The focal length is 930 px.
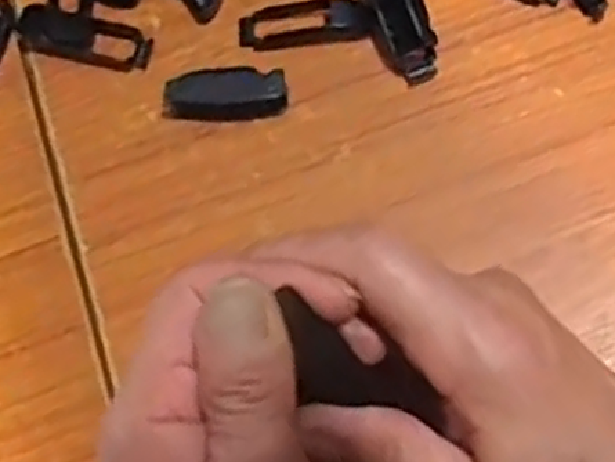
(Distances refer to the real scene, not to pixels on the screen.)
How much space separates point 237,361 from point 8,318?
0.566ft

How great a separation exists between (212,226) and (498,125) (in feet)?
0.41

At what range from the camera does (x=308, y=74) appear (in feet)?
1.29

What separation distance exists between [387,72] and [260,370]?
190mm

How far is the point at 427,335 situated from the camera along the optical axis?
246 mm

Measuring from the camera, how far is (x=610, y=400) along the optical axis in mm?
262

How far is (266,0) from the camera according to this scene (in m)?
0.40

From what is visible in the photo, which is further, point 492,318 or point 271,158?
point 271,158

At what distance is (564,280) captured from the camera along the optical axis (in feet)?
1.18

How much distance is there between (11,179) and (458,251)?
18.5cm

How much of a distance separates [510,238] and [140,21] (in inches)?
7.29

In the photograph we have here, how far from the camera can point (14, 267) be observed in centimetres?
38.2

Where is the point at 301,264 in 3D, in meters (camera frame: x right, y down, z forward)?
(-0.001, 0.009, 0.251)

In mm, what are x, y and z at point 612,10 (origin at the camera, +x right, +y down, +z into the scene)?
(131, -95, 385)

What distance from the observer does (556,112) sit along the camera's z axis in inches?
14.79

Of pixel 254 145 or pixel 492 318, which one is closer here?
pixel 492 318

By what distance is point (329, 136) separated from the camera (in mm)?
386

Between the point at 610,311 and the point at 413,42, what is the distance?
0.437 ft

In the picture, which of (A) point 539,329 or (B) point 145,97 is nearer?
(A) point 539,329

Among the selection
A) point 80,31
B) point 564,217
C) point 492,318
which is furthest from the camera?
point 80,31

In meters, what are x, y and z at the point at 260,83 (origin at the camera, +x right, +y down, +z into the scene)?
(-0.019, -0.060, 0.382)

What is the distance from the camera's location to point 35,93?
1.323ft

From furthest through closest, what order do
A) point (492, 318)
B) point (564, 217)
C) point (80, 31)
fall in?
point (80, 31) → point (564, 217) → point (492, 318)
